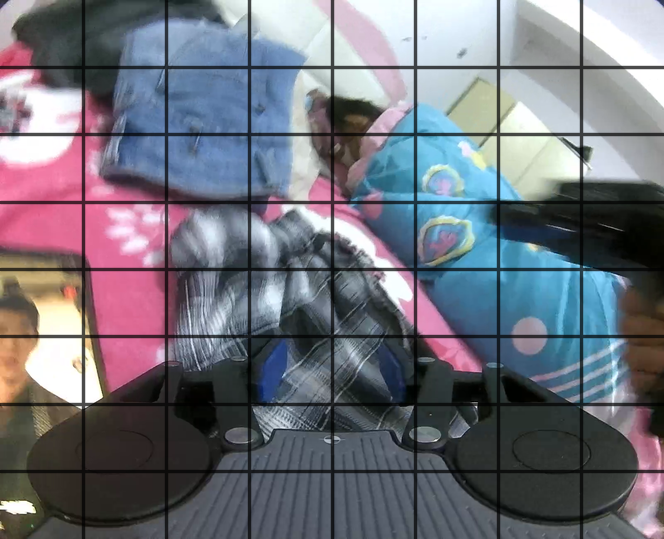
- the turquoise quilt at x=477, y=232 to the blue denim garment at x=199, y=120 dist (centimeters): 49.3
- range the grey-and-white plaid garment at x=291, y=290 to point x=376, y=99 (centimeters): 127.0
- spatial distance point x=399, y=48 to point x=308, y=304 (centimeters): 145.6
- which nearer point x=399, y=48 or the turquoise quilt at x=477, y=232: turquoise quilt at x=477, y=232
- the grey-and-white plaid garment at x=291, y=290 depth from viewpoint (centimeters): 20.3
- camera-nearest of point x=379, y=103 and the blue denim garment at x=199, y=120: blue denim garment at x=199, y=120
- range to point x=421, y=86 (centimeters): 150.1
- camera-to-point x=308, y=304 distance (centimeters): 20.7
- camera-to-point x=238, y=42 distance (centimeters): 26.9
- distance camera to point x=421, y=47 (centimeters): 122.7
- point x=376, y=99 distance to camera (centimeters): 119.6
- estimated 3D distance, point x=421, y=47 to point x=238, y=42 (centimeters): 141.3
